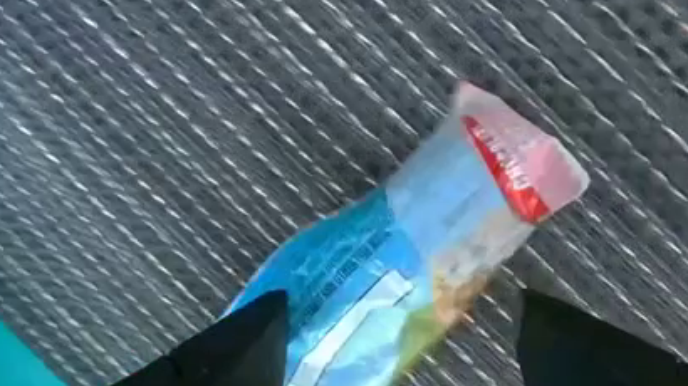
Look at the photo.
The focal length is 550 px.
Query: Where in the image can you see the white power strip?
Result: No white power strip in view, so I can't say.
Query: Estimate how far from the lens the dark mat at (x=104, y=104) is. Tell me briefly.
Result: 0.152 m.
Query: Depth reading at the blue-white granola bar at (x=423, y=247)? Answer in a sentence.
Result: It's 0.112 m away.
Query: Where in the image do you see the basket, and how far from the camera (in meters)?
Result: I can't tell, because I don't see any basket.
